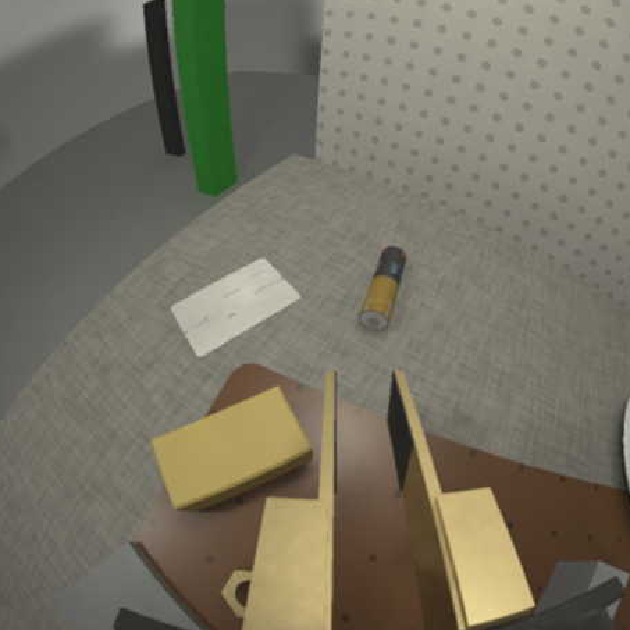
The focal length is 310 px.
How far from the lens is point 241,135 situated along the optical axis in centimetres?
215.9

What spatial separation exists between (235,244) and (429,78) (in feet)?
0.96

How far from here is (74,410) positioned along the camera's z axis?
0.551ft

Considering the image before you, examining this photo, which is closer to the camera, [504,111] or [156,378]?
[156,378]

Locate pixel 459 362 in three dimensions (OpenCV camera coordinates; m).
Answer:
(0.101, 0.033, 0.202)

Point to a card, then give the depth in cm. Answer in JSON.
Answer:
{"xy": [232, 306], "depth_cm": 22.4}

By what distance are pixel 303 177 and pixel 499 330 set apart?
0.864 ft

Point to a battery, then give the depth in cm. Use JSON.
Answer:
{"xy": [383, 289], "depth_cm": 21.1}

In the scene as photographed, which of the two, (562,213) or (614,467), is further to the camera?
(562,213)

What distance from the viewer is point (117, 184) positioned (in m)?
1.76

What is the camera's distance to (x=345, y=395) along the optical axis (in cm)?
18.7

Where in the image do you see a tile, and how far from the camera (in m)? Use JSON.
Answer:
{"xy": [138, 594], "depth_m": 0.099}

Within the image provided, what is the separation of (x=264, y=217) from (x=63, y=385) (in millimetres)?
230

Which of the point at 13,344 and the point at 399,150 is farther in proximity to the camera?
the point at 13,344

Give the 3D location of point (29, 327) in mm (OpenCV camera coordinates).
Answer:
(-1346, 51, 1052)

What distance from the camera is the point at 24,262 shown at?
131.6 centimetres

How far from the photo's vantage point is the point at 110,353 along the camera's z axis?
0.645 ft

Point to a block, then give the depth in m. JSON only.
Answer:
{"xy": [231, 451], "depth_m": 0.133}

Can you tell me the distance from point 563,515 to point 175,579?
0.24 metres

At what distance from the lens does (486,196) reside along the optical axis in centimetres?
34.6

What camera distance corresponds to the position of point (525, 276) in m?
0.26
